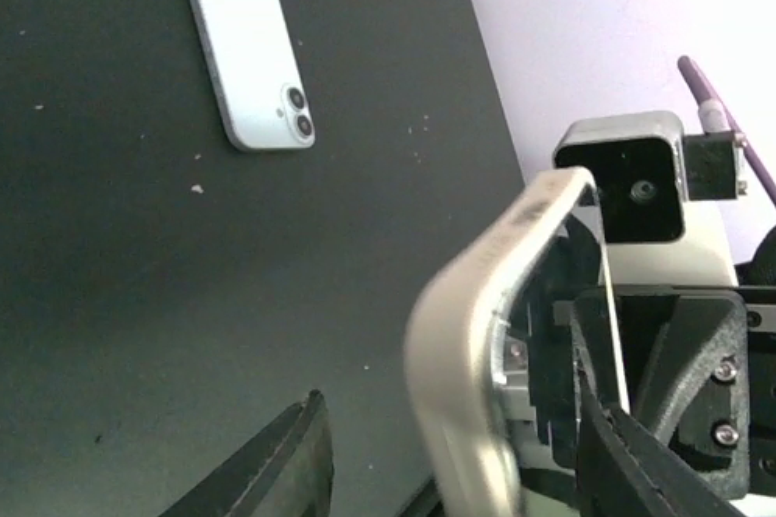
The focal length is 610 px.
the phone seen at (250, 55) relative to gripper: Left: 124 mm / up: 6 mm / forward: 295 mm
